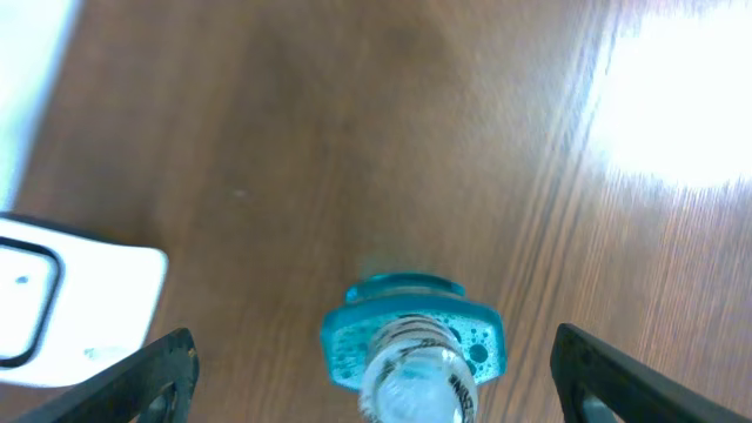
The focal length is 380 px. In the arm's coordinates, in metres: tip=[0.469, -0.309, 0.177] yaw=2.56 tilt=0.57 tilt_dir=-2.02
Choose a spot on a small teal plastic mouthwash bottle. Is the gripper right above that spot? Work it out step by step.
Small teal plastic mouthwash bottle: pixel (405, 311)
Spot straight below the gripper: (385, 315)
Error right in the picture ~ 0.008 m
Error up in the picture ~ 0.001 m
Picture right, in the arm's axes = (cos(yaw), sin(yaw)) = (cos(2.56), sin(2.56)) = (-0.836, 0.549)
Picture up, in the arm's axes = (-sin(yaw), cos(yaw)) = (-0.549, -0.836)
Move = error right * picture right + error up * picture up = 0.008 * (-0.836, 0.549) + 0.001 * (-0.549, -0.836) = (-0.007, 0.004) m
New position = tip + move = (0.469, -0.309) + (-0.007, 0.004) = (0.462, -0.305) m
Length of the move = sqrt((-0.007)**2 + 0.004**2) = 0.008 m
Lined up (within 0.02 m)? 0.008 < 0.02, so yes
